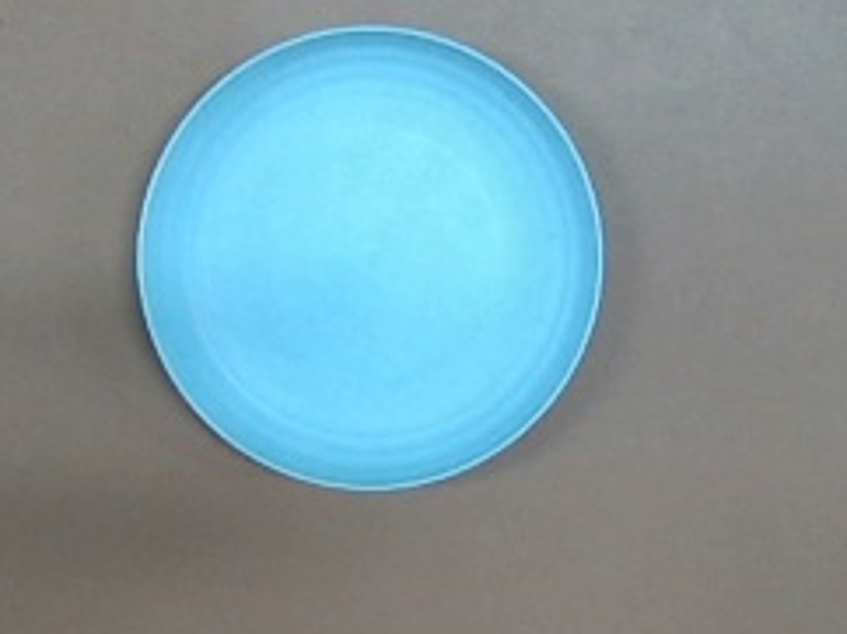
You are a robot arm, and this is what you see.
Input: How wide should I open the fingers to get around the blue plate?
Output: Maybe 8.1 inches.
